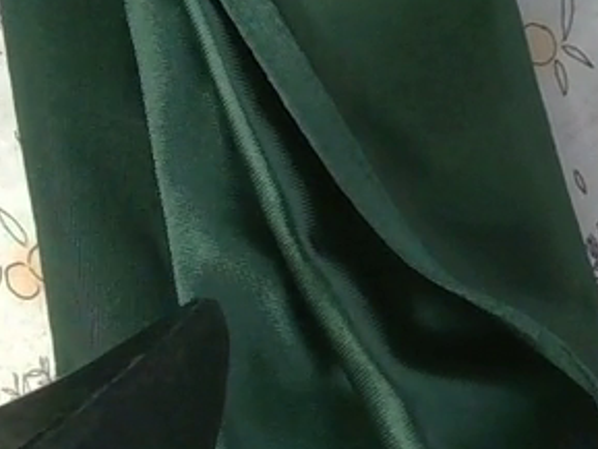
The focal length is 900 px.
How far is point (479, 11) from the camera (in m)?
0.170
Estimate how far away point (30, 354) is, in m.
0.210
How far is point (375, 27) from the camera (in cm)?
16.8
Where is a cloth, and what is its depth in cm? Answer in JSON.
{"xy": [255, 1], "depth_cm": 16.3}
